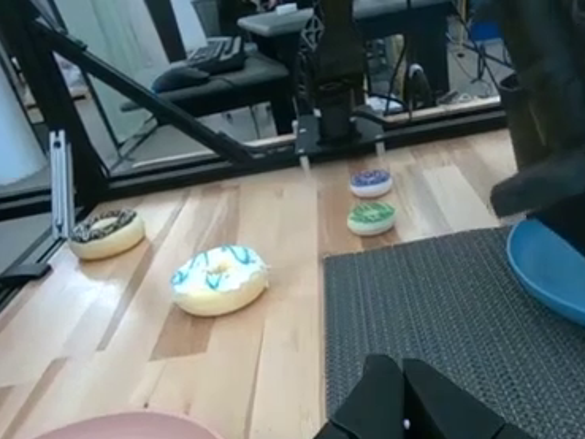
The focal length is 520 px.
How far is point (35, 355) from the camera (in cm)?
42.8
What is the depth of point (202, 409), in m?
0.340
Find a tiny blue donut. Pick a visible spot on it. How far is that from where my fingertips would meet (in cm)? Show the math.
Where the fingertips would meet: at (399, 379), depth ~ 10.9 cm
Tiny blue donut: at (371, 183), depth ~ 58.8 cm
Ahead = object depth - fingertip depth = 58.8 - 10.9 = 47.9 cm
Right of the fingertips ~ 1.5 cm
Down from the fingertips ~ -14.1 cm
Straight-line distance = sqrt(ahead**2 + right**2 + down**2) = sqrt(47.9**2 + 1.5**2 + (-14.1)**2) = 50.0 cm
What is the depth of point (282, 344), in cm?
38.7
